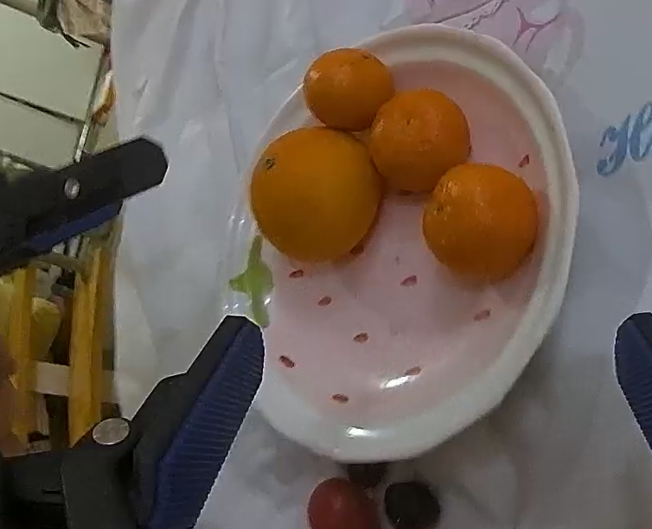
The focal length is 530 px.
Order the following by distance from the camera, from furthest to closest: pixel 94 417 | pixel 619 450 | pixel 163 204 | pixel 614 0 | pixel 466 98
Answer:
pixel 94 417 → pixel 163 204 → pixel 466 98 → pixel 614 0 → pixel 619 450

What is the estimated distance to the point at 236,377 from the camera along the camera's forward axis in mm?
112

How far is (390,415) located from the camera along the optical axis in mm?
213

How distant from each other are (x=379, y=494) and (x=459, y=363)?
0.244ft

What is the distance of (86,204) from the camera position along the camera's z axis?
16.1cm

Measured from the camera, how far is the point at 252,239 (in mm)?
296

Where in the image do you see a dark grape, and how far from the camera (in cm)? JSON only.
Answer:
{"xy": [413, 506], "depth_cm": 19.9}

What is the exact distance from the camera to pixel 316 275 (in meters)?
0.279

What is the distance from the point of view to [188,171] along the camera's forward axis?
36.3cm

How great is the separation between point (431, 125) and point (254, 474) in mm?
203

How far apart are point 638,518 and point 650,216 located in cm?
10.1

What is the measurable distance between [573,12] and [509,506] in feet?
0.650

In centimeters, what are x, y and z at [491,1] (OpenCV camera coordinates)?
(7.3, -12.1, 21.5)

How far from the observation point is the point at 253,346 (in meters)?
0.122

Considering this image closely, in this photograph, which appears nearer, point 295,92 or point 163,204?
point 295,92

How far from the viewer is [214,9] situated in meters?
0.394

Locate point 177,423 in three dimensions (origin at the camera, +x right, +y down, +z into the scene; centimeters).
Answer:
(-2.7, 2.8, 8.9)

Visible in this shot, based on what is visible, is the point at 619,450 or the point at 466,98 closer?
the point at 619,450
